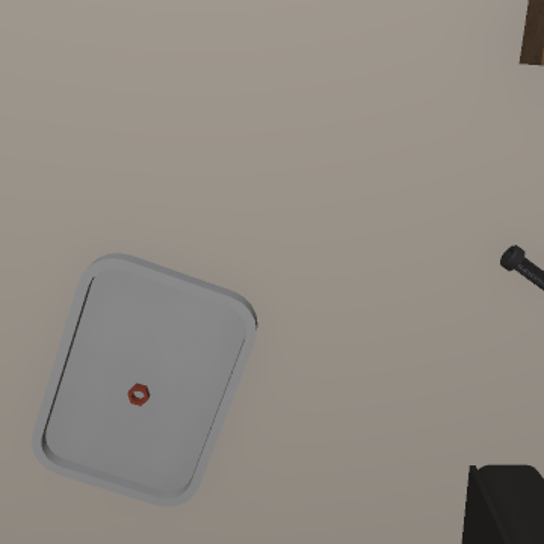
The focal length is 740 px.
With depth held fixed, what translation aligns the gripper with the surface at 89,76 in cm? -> left by 7.6cm, up by 5.8cm
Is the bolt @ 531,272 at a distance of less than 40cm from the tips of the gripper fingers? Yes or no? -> yes
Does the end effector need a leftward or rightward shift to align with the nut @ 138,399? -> left
